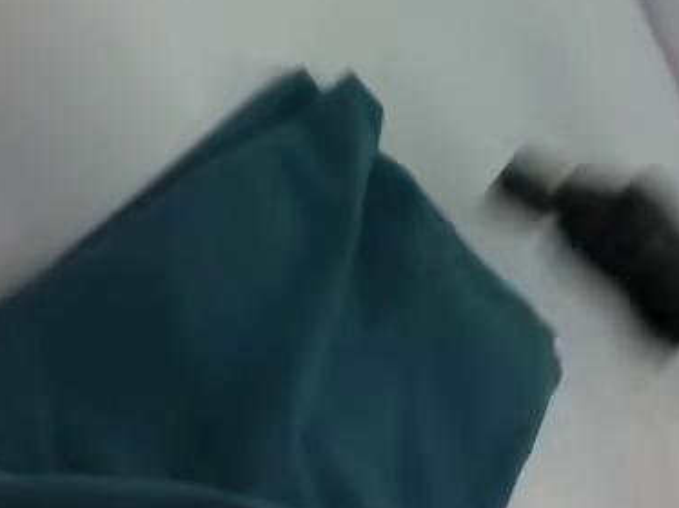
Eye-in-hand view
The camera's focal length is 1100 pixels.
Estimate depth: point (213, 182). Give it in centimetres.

It's about 45.5 centimetres away.

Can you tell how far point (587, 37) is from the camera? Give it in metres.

0.761 metres, roughly.

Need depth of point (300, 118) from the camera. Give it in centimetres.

50.8 centimetres from the camera.

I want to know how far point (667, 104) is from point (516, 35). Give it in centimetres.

About 17.6 centimetres, straight-line.

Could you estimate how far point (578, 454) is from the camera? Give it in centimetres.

I'd estimate 57.9 centimetres.

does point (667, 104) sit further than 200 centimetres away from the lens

No

